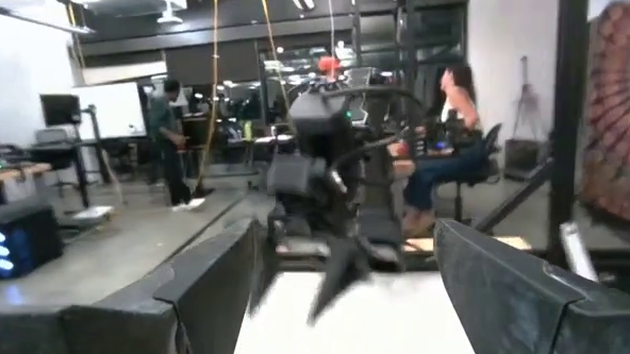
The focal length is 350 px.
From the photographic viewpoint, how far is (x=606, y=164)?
2.758m

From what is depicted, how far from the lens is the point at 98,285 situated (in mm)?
2564

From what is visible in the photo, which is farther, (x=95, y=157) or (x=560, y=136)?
(x=95, y=157)

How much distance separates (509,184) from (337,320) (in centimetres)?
440.8

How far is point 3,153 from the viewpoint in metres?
3.056

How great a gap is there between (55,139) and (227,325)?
4.545 metres

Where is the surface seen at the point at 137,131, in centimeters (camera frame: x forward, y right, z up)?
(462.6, -240.0, 62.0)

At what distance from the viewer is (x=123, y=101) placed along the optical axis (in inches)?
178.20

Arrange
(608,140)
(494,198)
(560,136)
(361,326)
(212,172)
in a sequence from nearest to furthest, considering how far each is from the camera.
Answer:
(361,326) → (560,136) → (608,140) → (494,198) → (212,172)

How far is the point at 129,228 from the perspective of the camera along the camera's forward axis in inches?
149.96

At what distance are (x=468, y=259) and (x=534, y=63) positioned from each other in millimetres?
5571

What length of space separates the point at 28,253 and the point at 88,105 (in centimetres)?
174.4

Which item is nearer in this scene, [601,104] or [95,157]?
[601,104]

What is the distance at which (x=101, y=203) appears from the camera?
4505 mm

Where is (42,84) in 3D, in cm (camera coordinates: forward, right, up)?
(426.1, -343.2, 116.4)

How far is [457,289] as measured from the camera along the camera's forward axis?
3.60 inches

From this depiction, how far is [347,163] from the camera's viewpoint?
0.344 meters

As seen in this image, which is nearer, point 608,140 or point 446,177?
point 446,177

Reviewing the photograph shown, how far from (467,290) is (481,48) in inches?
215.28

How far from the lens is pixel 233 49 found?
4692 millimetres

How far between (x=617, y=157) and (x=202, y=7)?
15.748 feet

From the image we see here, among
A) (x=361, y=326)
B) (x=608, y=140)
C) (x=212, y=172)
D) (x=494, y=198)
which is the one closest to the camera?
(x=361, y=326)

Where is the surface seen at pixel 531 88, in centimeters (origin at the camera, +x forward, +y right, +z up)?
(464.8, 293.5, 119.9)
